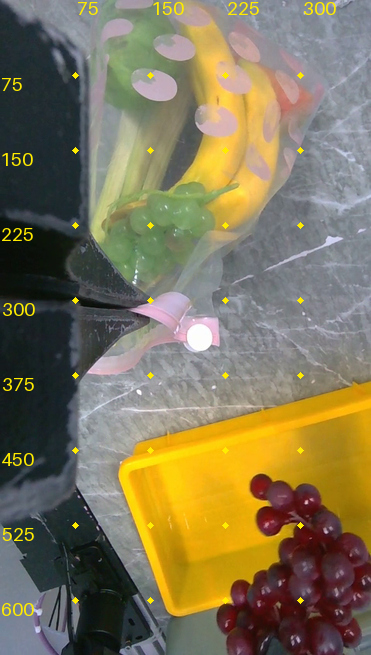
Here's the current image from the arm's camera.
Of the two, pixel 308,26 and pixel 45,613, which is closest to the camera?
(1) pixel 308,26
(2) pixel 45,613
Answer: (1)
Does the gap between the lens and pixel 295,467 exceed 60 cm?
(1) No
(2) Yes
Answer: (1)
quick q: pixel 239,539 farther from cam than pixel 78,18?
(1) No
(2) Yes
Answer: (2)
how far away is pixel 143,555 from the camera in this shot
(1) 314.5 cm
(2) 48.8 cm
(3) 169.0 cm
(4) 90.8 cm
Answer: (2)
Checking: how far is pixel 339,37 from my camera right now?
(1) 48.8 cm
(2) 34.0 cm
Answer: (2)
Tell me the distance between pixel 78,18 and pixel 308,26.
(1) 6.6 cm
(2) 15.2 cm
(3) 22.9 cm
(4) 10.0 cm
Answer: (3)
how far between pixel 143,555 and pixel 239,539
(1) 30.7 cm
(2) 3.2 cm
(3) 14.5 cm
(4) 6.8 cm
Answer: (3)
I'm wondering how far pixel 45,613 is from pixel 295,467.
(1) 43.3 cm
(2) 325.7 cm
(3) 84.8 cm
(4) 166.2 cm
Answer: (1)
